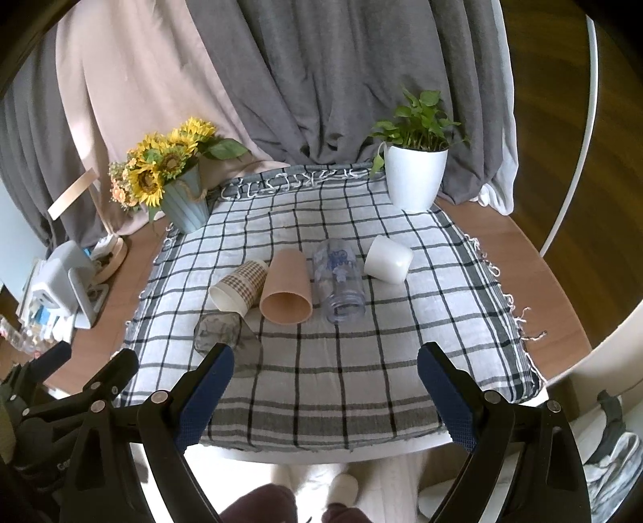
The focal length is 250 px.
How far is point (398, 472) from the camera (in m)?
0.73
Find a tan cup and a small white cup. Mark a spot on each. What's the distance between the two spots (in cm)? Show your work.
Tan cup: pixel (286, 288), depth ≈ 32.4 cm
Small white cup: pixel (389, 258), depth ≈ 36.1 cm
Offset in the image plane ≈ 15.2 cm
Depth offset = 36.1 - 32.4 = 3.7 cm
Total distance = √(offset in the image plane² + depth offset²) = √(15.2² + 3.7²) = 15.6 cm
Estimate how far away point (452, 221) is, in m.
0.48
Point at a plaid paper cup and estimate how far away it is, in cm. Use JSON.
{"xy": [238, 287], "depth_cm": 35.0}
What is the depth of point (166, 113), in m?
0.44
